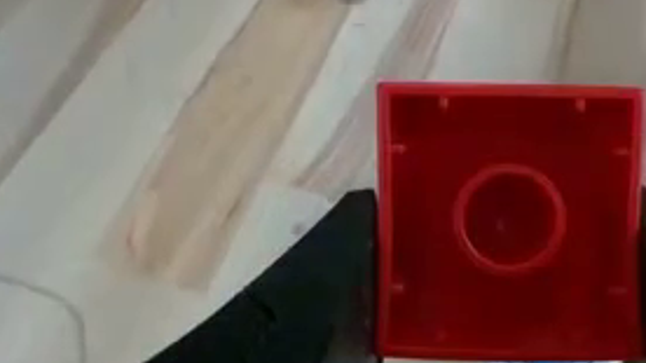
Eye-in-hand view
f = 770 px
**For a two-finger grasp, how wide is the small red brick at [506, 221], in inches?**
1.2 inches

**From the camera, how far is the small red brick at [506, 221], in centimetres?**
9.3 centimetres

